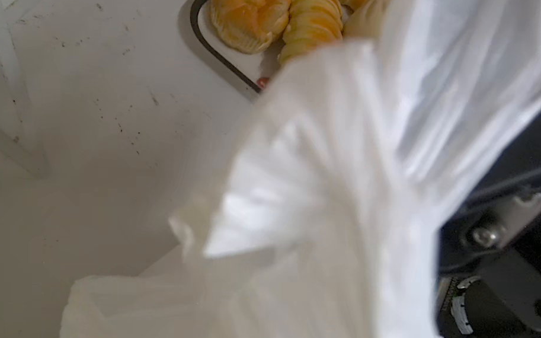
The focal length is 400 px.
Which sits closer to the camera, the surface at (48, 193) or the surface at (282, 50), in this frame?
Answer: The surface at (48, 193)
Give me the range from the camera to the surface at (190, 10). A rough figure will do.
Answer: 45 cm
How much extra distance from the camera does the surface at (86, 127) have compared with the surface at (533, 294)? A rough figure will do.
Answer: 22 cm
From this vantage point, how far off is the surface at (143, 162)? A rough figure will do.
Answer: 36 cm
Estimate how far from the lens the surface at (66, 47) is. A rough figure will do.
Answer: 38 cm
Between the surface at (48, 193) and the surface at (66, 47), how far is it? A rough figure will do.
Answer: 14 cm
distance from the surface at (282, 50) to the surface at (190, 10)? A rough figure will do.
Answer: 11 cm
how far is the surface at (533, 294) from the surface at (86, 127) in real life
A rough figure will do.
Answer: 34 cm
